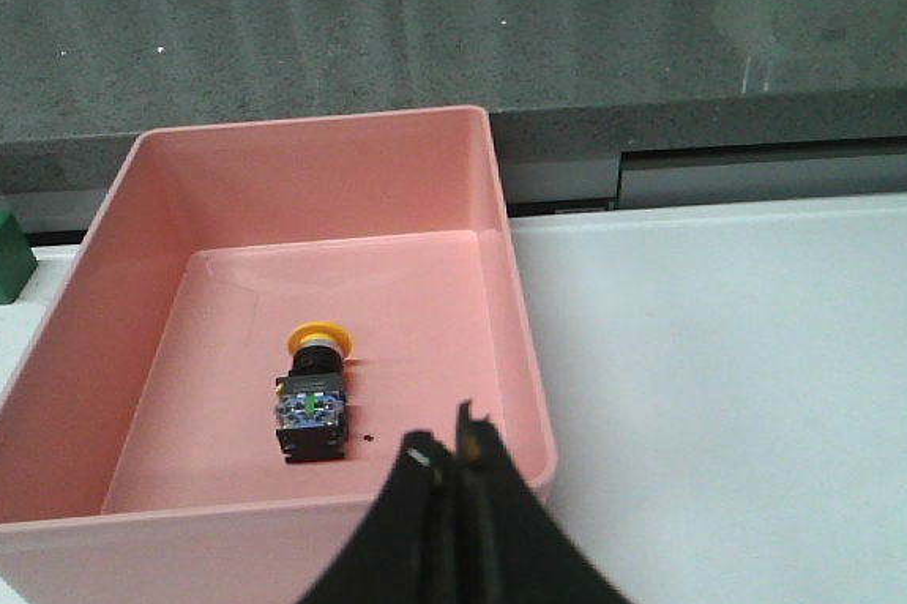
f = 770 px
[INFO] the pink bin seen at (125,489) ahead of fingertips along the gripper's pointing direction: 255 millimeters
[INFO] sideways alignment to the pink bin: left 173 millimeters
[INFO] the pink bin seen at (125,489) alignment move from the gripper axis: left 173 millimeters / down 185 millimeters
